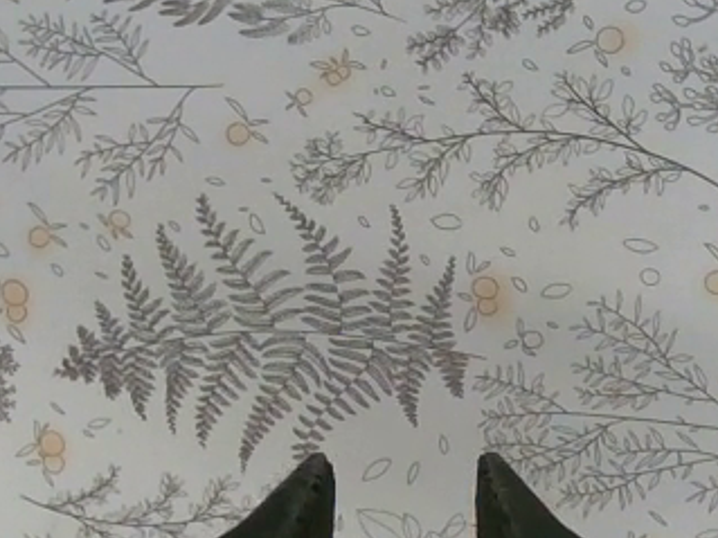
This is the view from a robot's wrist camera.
point (52, 151) distance from lens - 348 mm
d(point (169, 212), point (563, 496)) - 177 mm
point (563, 496) depth from viewpoint - 300 mm
point (169, 212) depth value - 336 mm
point (104, 79) distance from point (1, 347) - 110 mm
point (489, 160) depth - 311 mm
estimated depth of point (1, 347) - 350 mm
camera-to-point (413, 347) distance - 314 mm
